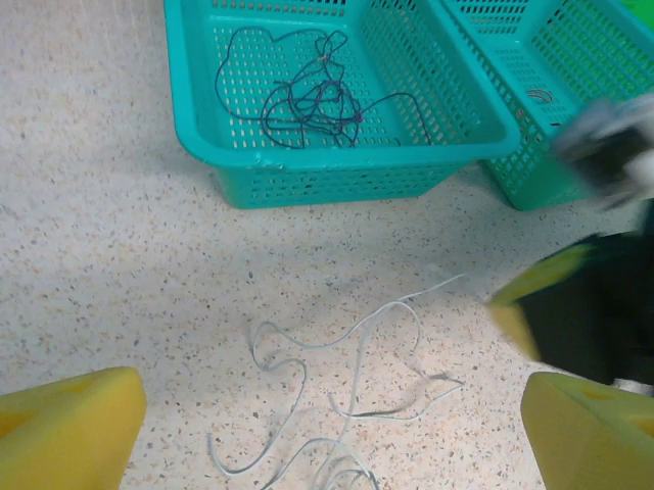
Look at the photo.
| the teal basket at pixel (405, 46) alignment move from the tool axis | Right 0.076 m and up 0.069 m |
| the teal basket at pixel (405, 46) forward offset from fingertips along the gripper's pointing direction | 0.415 m |
